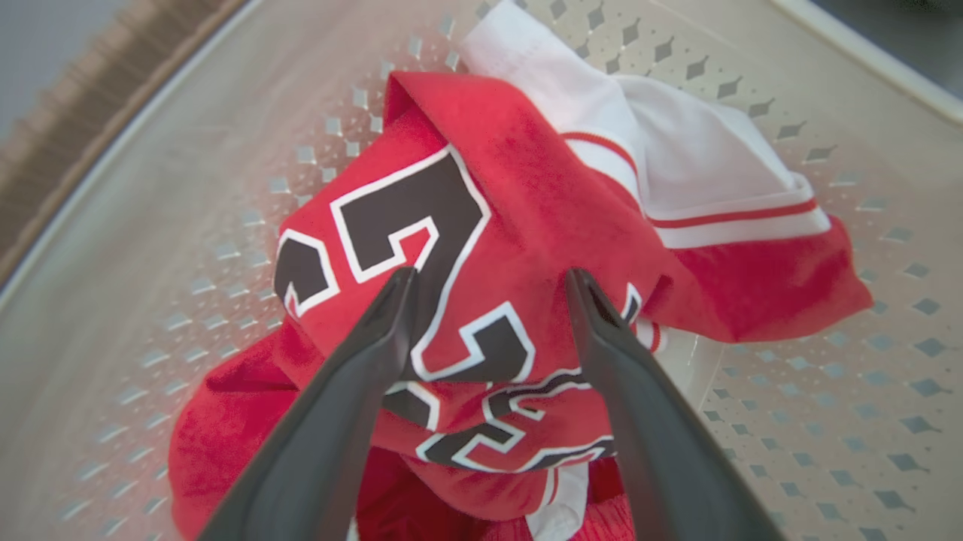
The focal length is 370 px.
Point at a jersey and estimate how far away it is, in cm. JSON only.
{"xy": [546, 167], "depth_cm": 10.9}
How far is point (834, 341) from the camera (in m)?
0.145
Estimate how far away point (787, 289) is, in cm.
13.4
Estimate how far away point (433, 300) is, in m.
0.103
